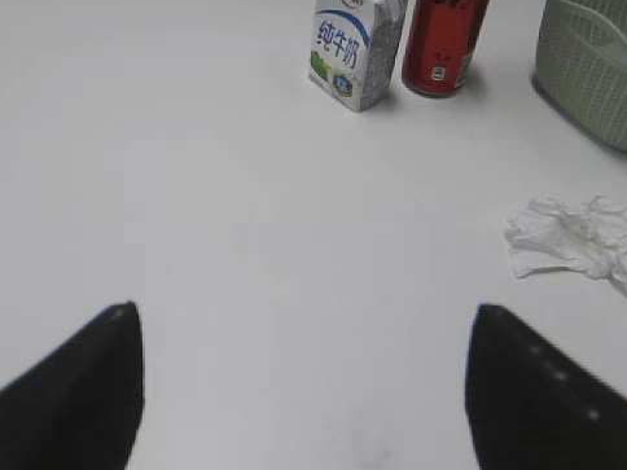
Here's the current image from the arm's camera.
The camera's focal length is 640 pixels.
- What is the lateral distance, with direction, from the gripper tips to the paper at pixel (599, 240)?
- 200 millimeters right.
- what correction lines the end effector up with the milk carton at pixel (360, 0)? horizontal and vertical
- 45 millimeters right / 30 millimeters up.
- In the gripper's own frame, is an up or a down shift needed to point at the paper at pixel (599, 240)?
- Down.
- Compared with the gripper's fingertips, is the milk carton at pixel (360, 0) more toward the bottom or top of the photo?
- Top.
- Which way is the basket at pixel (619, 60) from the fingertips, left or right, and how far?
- 225 millimeters right.
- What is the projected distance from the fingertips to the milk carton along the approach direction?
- Roughly 363 millimeters.
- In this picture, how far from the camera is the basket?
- Roughly 449 millimeters.
